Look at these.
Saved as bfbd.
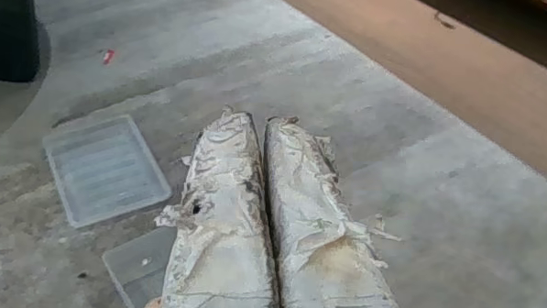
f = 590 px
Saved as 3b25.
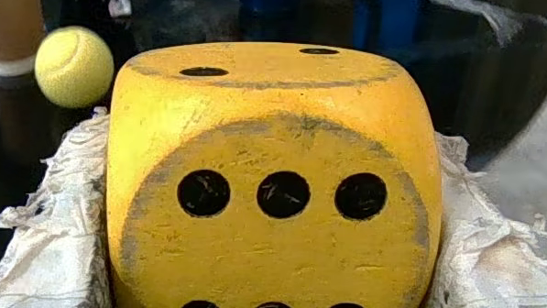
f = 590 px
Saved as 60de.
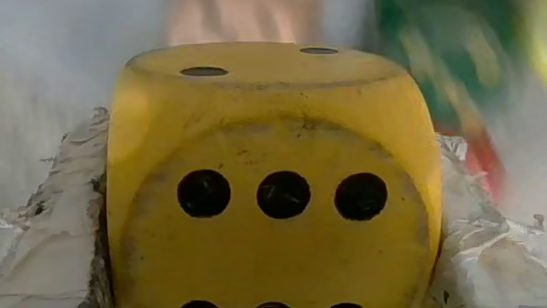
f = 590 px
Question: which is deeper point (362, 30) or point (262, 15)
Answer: Point (362, 30).

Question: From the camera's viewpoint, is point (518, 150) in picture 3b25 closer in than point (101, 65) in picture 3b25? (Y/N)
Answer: N.

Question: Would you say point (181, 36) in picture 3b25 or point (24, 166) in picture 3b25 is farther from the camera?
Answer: Point (181, 36) in picture 3b25.

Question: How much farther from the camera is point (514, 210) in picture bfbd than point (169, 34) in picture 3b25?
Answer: 1.5 feet.

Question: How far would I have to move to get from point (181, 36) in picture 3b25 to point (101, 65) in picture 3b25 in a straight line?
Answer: About 0.5 feet.

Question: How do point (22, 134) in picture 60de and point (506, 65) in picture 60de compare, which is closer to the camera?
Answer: Point (506, 65) in picture 60de.

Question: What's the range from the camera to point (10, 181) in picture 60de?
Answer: About 1.1 feet.

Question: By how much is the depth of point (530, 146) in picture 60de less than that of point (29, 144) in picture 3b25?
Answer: 0.6 feet.

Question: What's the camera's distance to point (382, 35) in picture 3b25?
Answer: About 2.0 feet.

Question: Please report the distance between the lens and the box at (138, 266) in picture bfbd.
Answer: About 3.0 feet.

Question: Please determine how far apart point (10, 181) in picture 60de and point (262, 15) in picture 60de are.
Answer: About 0.7 feet.

